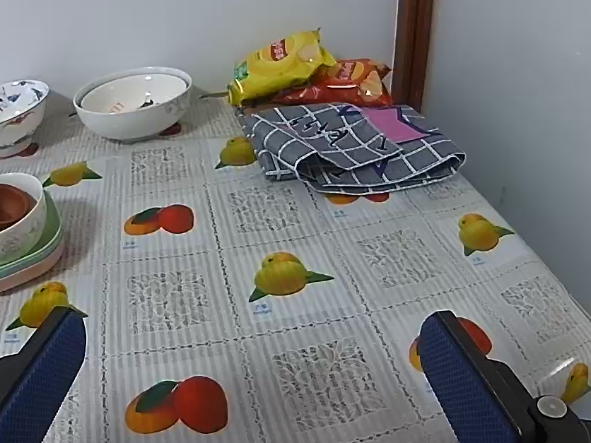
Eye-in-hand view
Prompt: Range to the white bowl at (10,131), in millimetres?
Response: ~590 millimetres

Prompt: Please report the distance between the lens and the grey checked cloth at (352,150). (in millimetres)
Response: ~571 millimetres

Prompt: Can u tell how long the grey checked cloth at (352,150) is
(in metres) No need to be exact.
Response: ~0.27 metres

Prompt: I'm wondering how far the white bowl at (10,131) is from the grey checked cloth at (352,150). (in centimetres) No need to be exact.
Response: ~50 centimetres

